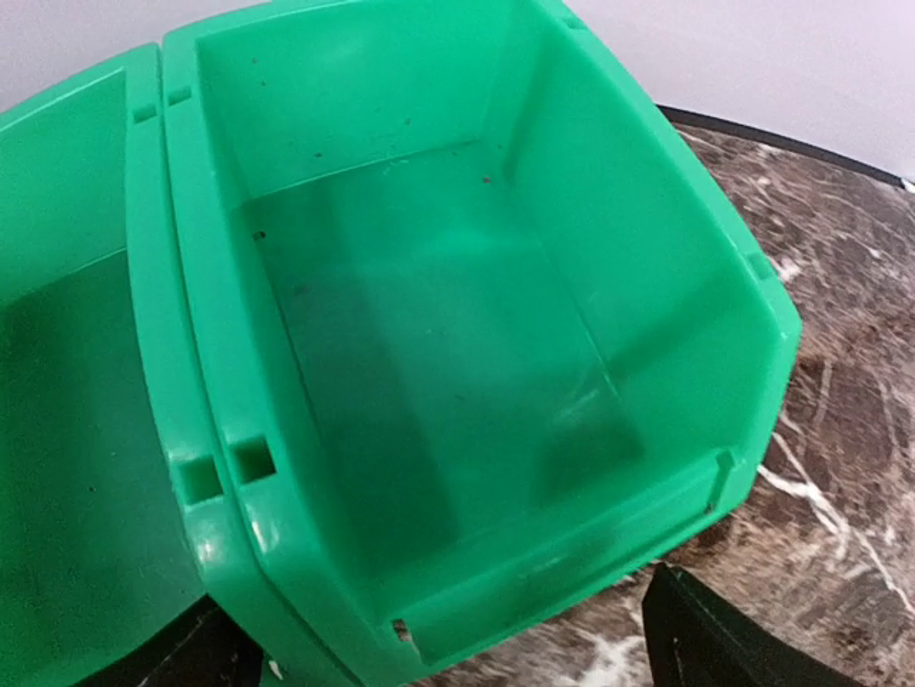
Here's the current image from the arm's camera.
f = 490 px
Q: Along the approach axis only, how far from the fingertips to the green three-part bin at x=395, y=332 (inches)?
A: About 3.5 in.
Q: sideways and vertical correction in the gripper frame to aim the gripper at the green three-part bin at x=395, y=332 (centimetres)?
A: 2.0 cm to the left, 2.4 cm up.
